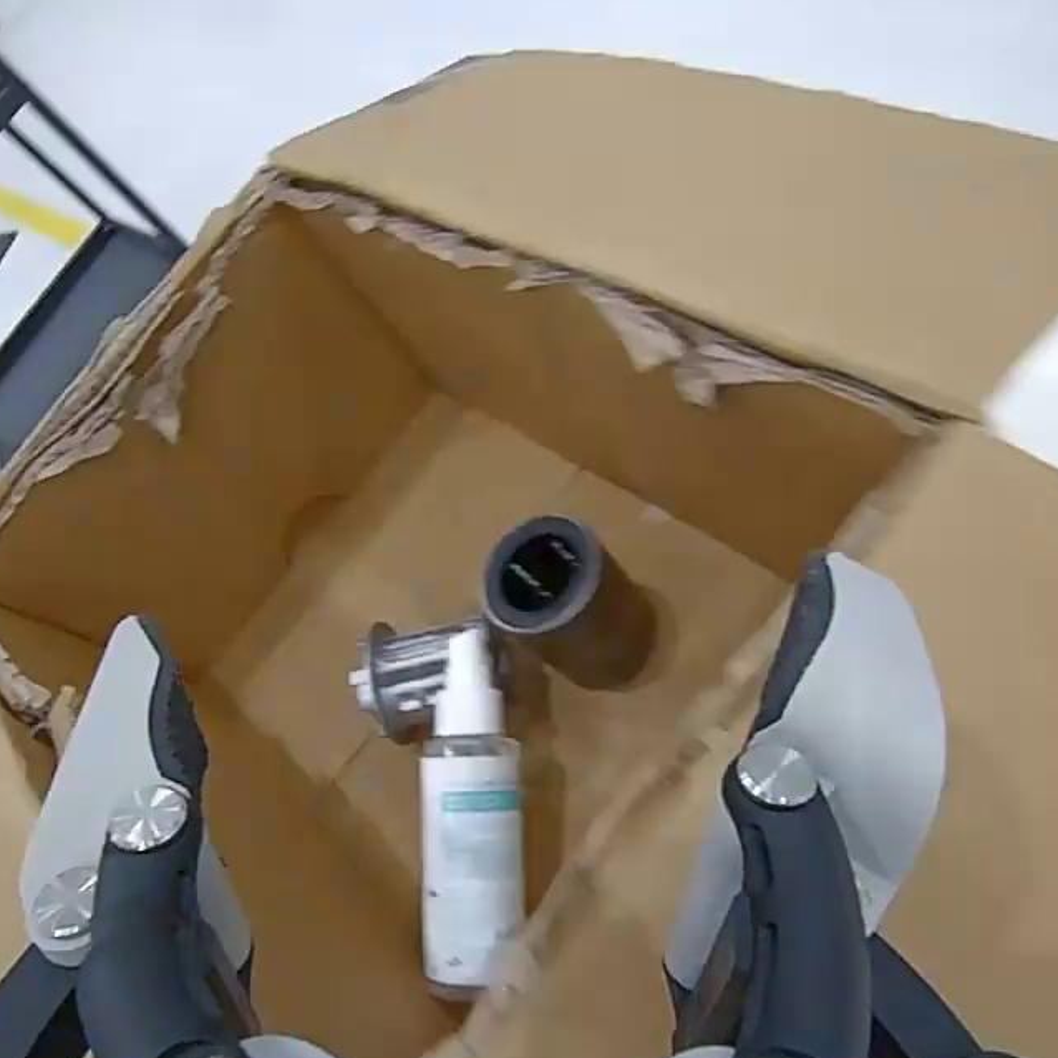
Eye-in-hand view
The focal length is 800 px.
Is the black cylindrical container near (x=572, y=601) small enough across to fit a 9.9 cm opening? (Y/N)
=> Y
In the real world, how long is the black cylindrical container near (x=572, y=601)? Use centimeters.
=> It comes to about 7.9 cm.
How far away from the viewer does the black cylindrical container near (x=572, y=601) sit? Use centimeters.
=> 29.4 cm from the camera.
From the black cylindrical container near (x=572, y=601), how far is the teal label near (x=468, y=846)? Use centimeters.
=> I get 10.1 cm.
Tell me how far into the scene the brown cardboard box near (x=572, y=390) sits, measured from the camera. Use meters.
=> About 0.311 m from the camera.
